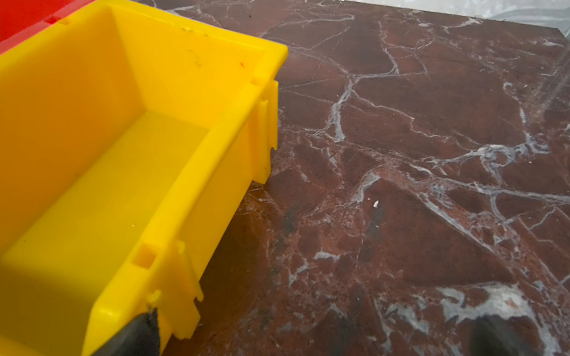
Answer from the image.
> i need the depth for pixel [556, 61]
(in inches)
Its depth is about 12.4 inches.
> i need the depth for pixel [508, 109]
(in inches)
Its depth is about 10.5 inches.
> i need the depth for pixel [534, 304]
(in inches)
Its depth is about 6.9 inches.
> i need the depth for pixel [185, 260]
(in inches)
Its depth is about 4.8 inches.
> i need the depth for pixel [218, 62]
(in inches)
Its depth is about 7.5 inches.
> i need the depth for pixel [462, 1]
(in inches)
Its depth is about 14.7 inches.
